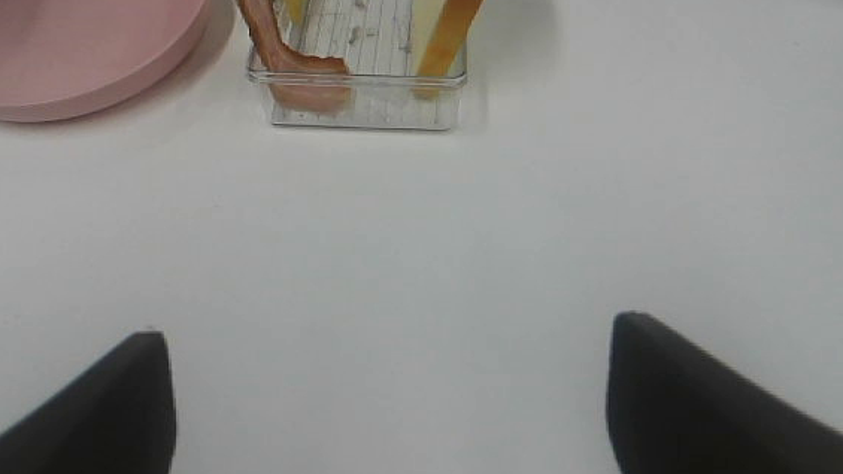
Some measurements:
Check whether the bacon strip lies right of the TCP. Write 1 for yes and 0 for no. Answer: 0
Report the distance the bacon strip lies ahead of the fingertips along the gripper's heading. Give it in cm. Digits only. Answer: 34.1
